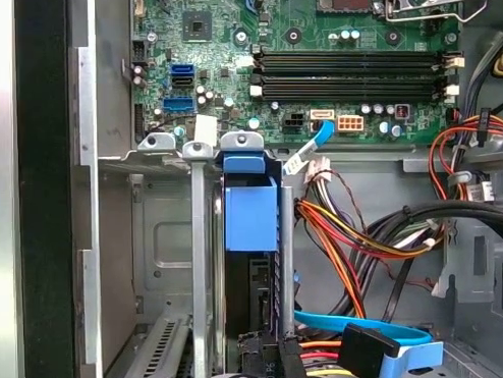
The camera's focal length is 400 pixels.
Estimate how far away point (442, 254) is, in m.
0.32
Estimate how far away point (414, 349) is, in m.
0.14
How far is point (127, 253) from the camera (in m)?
0.30
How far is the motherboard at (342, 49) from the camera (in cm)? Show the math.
Physical size ≈ 24.2 cm
Endpoints: (132, 49), (456, 49)
Size in the image = 456 − 132 = 324 px
Depth = focal length × physical size / size in the image = 400 × 24.2 / 324 = 29.9 cm
